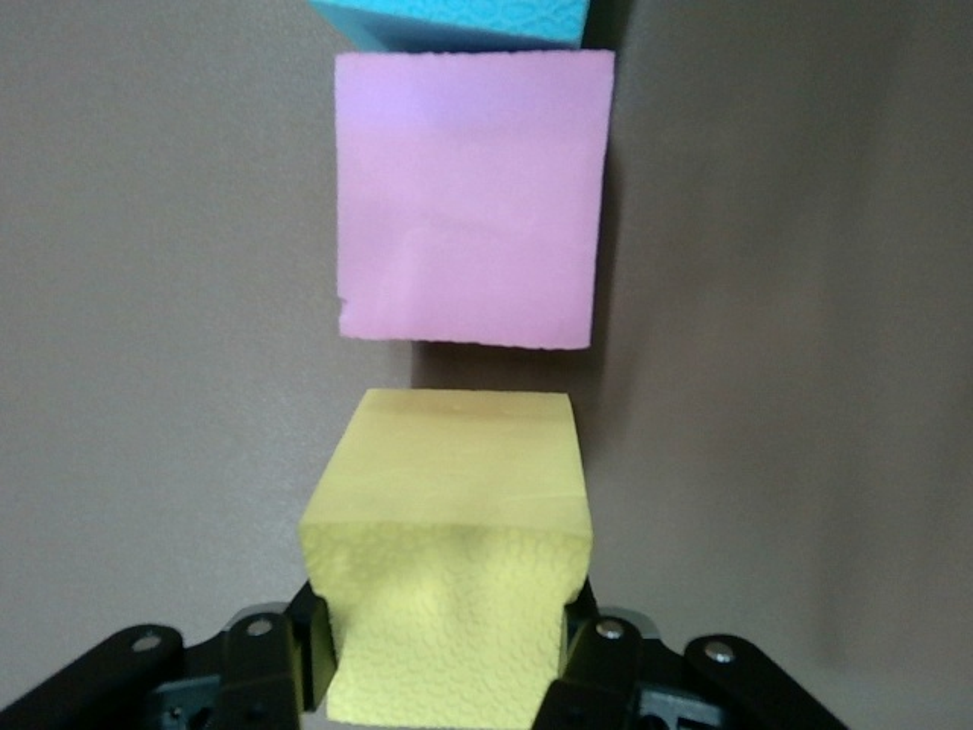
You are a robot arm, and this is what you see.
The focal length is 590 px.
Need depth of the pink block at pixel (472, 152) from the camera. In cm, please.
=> 12.7 cm
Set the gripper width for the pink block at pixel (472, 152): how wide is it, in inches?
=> 2.3 in
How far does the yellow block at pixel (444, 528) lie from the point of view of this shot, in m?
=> 0.117 m
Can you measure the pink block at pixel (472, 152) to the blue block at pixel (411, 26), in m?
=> 0.030 m
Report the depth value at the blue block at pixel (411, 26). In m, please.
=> 0.126 m
